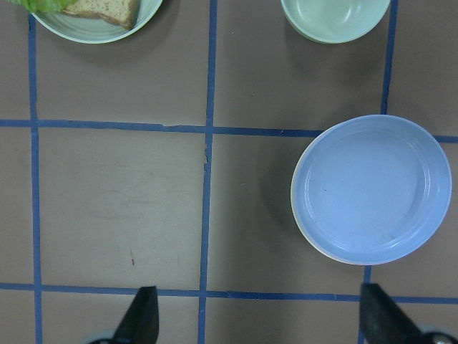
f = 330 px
(1) how much do we shift the wrist sideways to center the fingers on the blue plate @ 371,185
[metres]
Solution: 0.189 to the right
(2) The blue plate @ 371,185 — how far ahead of the fingertips along the approach axis in metres?
Solution: 0.318
(3) How much up-down offset separates the blue plate @ 371,185 from the TCP's approach line in the tool frame in metres?
Solution: 0.005 up
